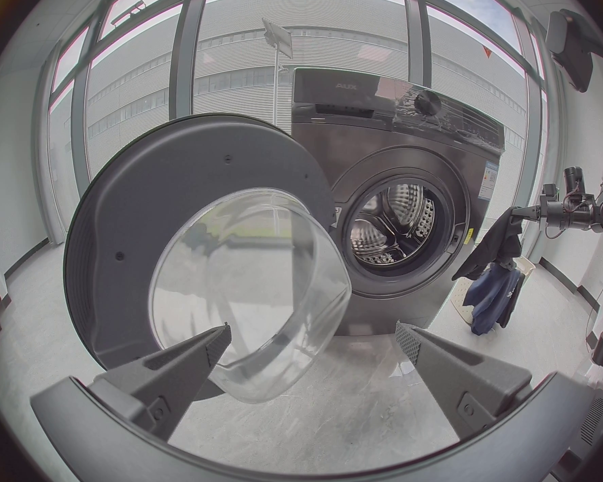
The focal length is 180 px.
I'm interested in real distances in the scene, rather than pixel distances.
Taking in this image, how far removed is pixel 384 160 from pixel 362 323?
567 millimetres

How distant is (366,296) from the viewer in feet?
1.793

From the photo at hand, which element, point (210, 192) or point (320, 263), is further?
point (320, 263)

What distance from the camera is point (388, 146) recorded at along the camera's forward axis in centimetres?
33.6

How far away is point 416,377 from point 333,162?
78.4cm

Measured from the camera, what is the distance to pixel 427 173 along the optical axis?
0.360m

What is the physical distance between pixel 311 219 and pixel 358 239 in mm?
588

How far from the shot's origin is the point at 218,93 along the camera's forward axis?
0.917 metres

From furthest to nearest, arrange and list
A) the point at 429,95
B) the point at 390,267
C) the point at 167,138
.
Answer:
the point at 390,267 → the point at 429,95 → the point at 167,138

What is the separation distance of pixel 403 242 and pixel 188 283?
0.809 meters

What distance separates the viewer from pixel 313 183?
280 mm

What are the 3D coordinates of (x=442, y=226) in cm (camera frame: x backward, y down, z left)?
(-42.8, -4.2, -41.5)

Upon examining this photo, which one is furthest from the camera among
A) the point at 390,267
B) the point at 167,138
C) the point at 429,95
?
the point at 390,267

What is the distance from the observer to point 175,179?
0.423 ft

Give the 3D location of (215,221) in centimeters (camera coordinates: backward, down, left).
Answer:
(-17.5, -2.0, 9.0)

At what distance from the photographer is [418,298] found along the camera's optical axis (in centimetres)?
54.4

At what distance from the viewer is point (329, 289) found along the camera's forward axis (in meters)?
0.293

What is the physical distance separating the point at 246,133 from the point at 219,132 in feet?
0.103

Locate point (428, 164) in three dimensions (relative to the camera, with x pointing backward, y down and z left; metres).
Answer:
(-0.347, -0.187, -0.309)

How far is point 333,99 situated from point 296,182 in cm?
21.7

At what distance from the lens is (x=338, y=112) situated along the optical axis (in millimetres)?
311

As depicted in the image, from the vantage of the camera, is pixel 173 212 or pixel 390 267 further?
pixel 390 267

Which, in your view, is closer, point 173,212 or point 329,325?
point 173,212
